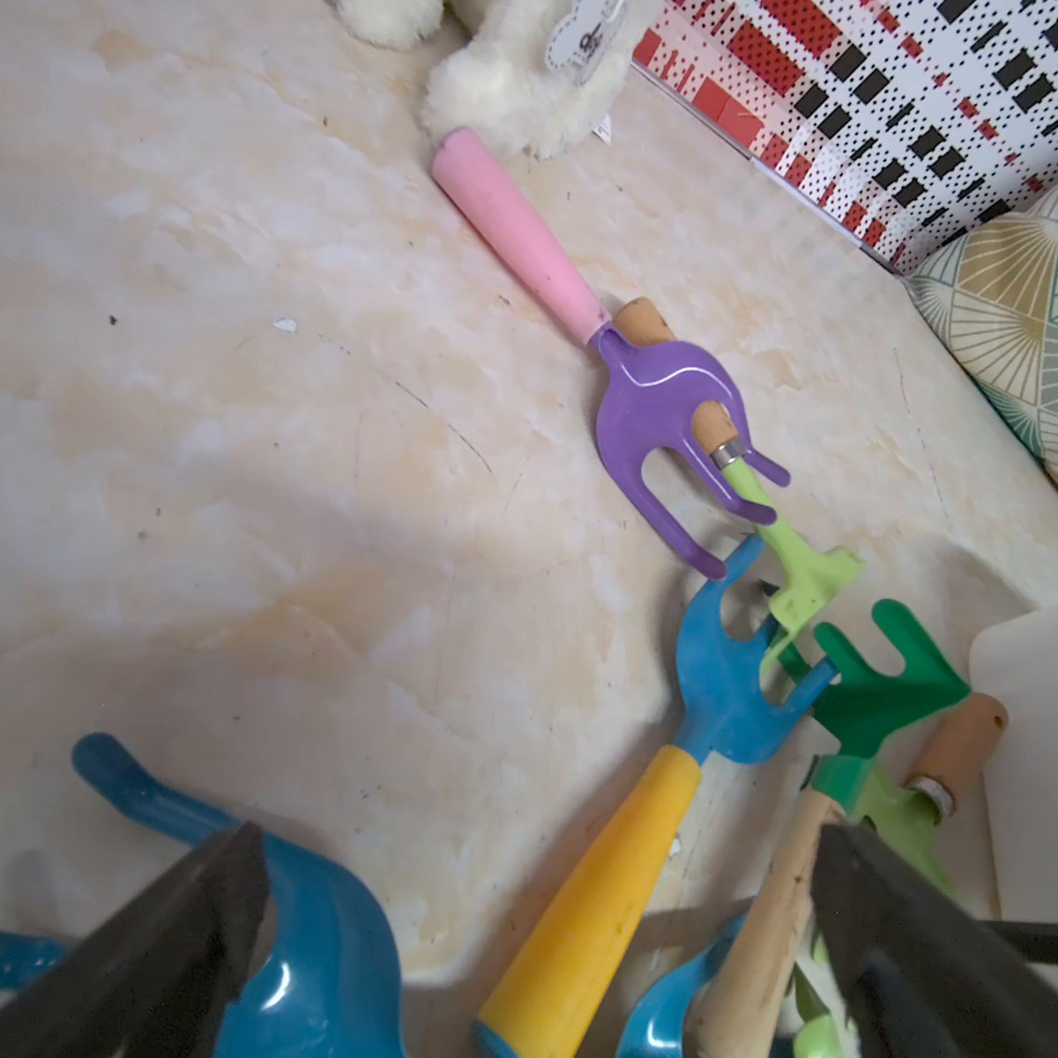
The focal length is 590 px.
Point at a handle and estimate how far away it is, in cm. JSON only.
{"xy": [470, 174], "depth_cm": 25.6}
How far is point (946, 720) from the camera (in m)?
0.32
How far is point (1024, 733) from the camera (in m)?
0.32
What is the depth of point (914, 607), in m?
0.36
